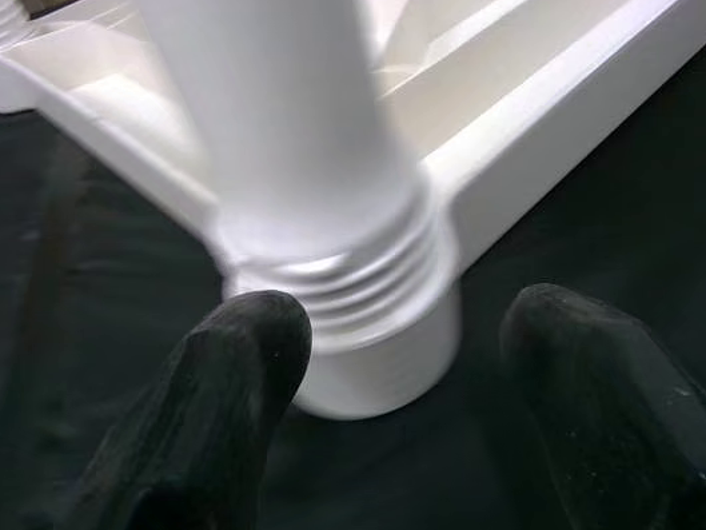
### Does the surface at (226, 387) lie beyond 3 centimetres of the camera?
yes

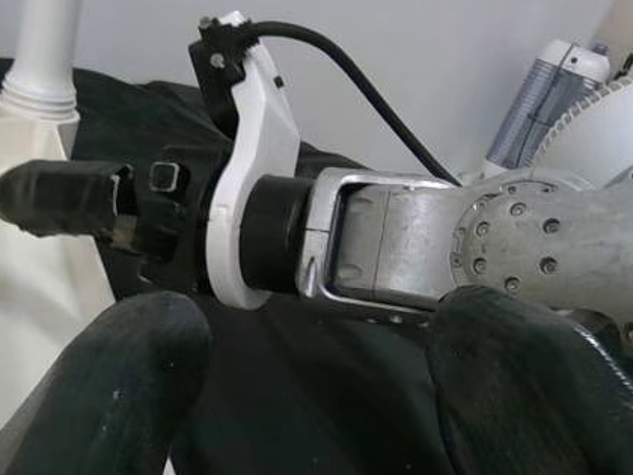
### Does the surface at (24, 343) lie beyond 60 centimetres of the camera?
no

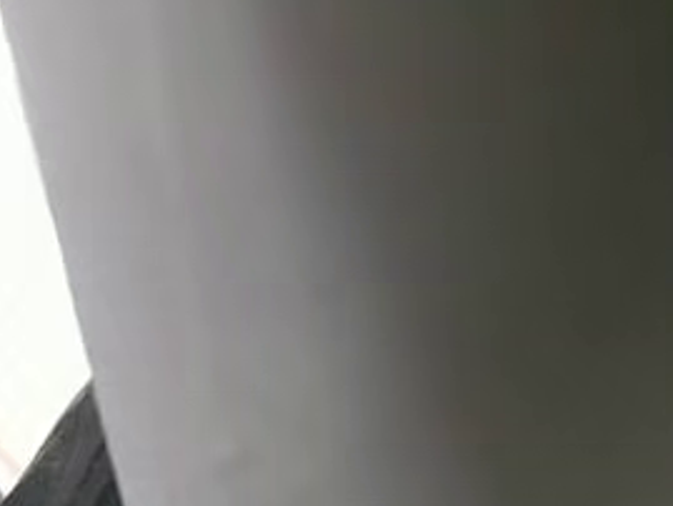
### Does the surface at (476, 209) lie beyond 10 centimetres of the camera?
no

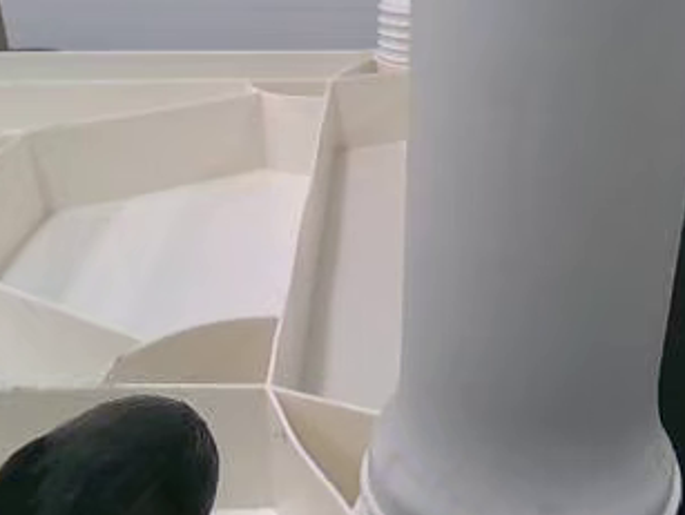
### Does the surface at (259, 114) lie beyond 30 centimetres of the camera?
yes

